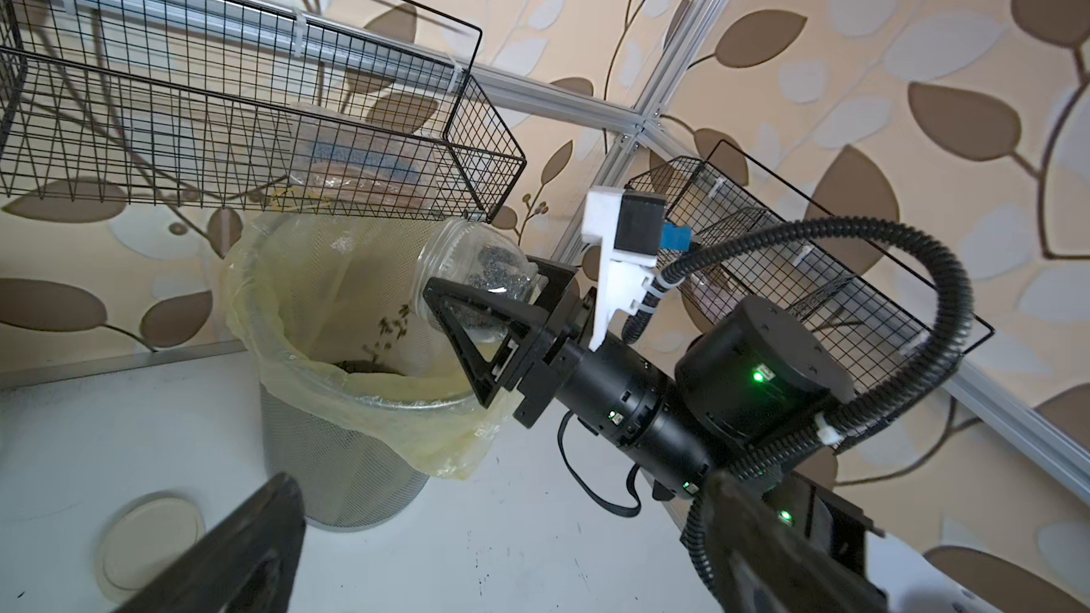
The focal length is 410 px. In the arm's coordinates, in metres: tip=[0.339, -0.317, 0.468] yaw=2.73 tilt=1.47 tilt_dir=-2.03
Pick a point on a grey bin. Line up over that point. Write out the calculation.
Grey bin: pixel (325, 458)
Spot straight below the gripper: below the picture
Gap right in the picture: about -0.048 m
Gap up in the picture: about 0.171 m
Picture right, in the arm's axes = (cos(yaw), sin(yaw)) = (cos(2.73), sin(2.73)) = (-0.916, 0.400)
Picture up, in the arm's axes = (-sin(yaw), cos(yaw)) = (-0.400, -0.916)
Move = gap right * picture right + gap up * picture up = -0.048 * (-0.916, 0.400) + 0.171 * (-0.400, -0.916) = (-0.024, -0.176) m
Goal = tip + move = (0.339, -0.317) + (-0.024, -0.176) = (0.315, -0.493) m
Length of the move = sqrt((-0.024)^2 + (-0.176)^2) = 0.178 m
Lined up before moving (within 0.02 m)? 0.178 >= 0.02, so no
